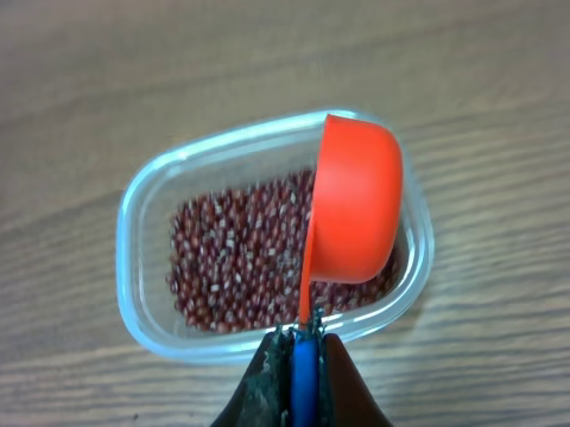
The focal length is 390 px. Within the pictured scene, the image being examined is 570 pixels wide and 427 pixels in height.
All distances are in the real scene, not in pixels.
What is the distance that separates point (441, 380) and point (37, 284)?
0.961 ft

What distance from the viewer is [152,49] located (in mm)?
355

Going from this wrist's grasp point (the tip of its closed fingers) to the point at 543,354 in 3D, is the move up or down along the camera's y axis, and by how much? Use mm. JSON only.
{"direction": "down", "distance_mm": 46}

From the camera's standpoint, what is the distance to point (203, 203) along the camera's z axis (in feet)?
0.81

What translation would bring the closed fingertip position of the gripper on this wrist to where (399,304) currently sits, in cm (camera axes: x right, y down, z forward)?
(4.4, 0.6, 7.3)

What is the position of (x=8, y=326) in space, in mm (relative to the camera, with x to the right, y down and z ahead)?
(-202, 83, 297)

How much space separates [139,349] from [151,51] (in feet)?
0.83

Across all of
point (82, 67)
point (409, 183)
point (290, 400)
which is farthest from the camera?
point (82, 67)

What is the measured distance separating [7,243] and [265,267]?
8.90 inches

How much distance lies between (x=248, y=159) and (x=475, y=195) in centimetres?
14.9

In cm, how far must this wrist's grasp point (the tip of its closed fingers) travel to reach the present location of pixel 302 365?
1.9

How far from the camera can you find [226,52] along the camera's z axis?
1.093 feet

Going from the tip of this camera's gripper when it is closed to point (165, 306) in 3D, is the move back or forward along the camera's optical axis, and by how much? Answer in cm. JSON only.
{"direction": "forward", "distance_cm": 12.5}

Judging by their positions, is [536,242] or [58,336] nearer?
[536,242]

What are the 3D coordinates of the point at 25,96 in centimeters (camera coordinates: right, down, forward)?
(-23.9, -10.8, 37.3)

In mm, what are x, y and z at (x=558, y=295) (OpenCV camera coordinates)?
(162, 49, 215)

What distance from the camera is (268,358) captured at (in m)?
0.08

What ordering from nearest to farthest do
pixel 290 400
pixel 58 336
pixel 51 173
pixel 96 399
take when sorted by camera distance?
1. pixel 290 400
2. pixel 96 399
3. pixel 58 336
4. pixel 51 173

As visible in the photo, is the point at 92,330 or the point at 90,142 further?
the point at 90,142

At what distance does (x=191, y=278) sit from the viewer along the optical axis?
0.766ft

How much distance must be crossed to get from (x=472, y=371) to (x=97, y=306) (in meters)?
0.25

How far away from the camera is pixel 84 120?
0.35 m

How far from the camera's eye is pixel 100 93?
35.2cm

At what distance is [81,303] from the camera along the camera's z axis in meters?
0.29

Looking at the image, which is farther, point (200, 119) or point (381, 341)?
point (200, 119)

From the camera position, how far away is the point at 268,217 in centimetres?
24.1

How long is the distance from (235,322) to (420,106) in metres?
0.20
